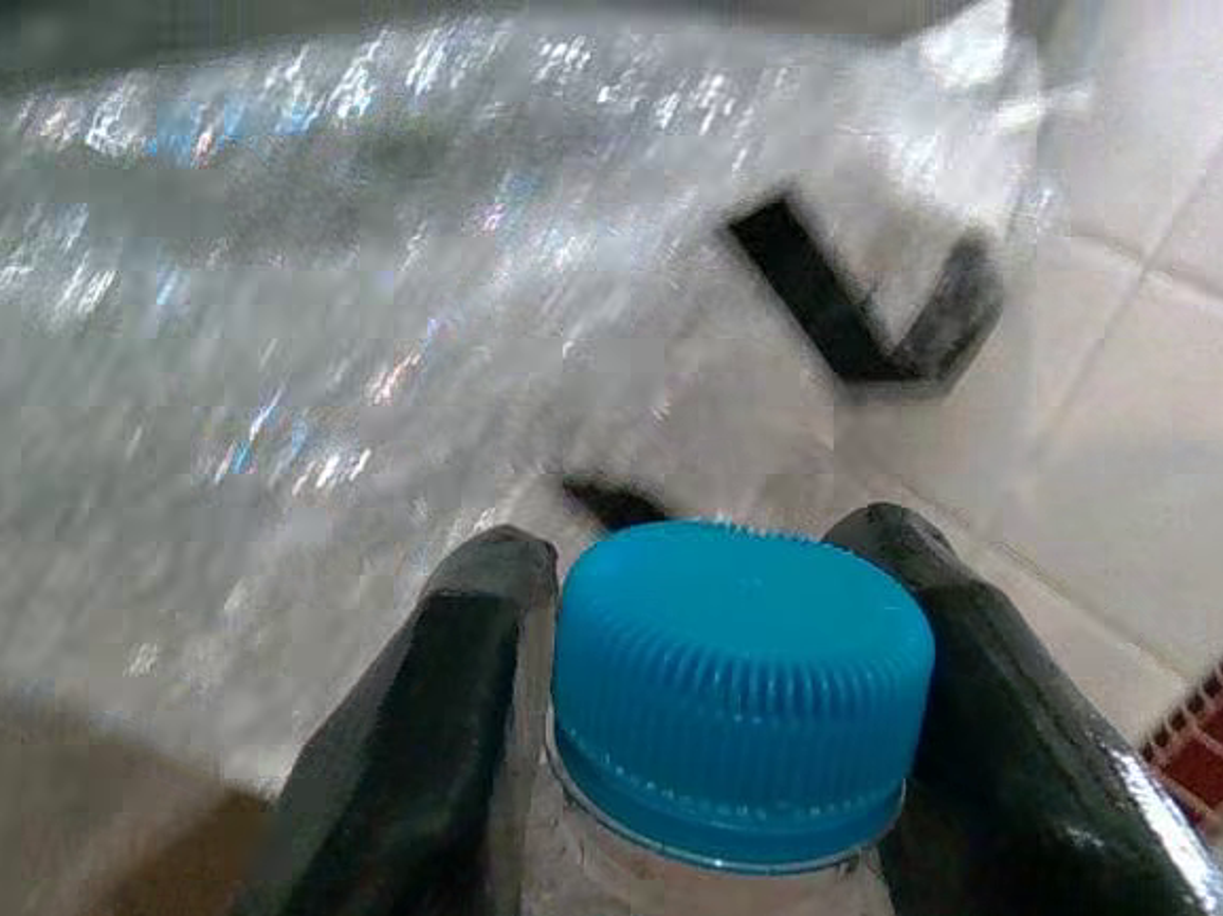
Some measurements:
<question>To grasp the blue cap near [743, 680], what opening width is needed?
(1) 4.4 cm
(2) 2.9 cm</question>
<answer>(2) 2.9 cm</answer>
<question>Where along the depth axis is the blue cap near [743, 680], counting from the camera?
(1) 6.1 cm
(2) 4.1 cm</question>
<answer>(1) 6.1 cm</answer>
